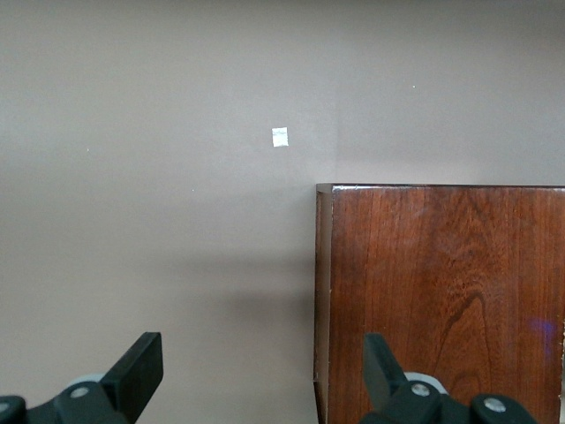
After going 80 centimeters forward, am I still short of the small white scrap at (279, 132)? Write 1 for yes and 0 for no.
0
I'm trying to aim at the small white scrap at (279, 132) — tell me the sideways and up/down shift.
Roughly 0.0 centimeters to the right and 16.1 centimeters up.
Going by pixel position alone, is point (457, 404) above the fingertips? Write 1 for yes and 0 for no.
0.
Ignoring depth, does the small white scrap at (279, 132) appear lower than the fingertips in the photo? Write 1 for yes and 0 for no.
0.
